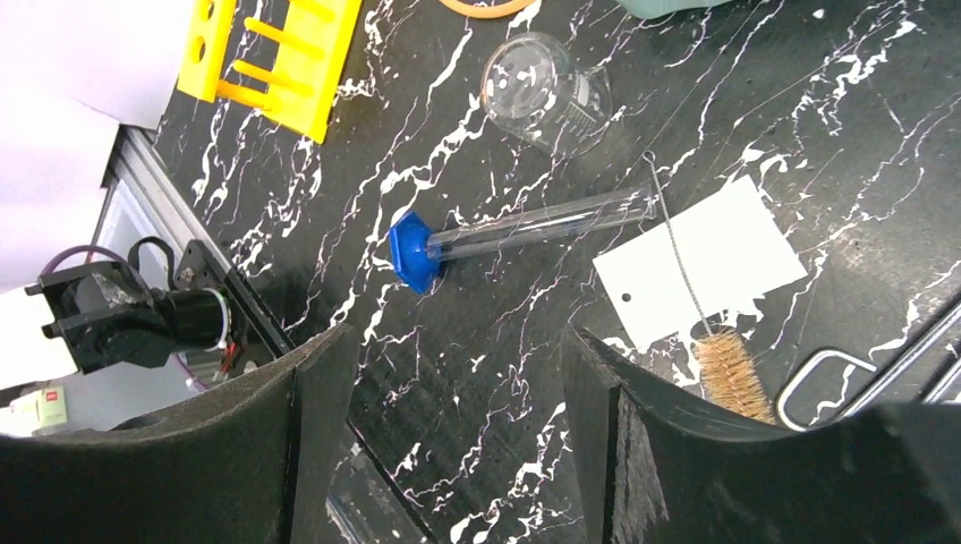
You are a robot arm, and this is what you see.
Is the flat packet located at (703, 266) left of the claw? Return JSON. Answer: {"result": false}
In this photo, which way must the flat packet located at (703, 266) travel vertically to reach the bristle brush located at (731, 374): up or down? Return JSON. Answer: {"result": "down"}
which direction does the bristle brush located at (731, 374) need to go to line up with the gripper, right or left as seen in the picture? Return JSON. Answer: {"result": "left"}
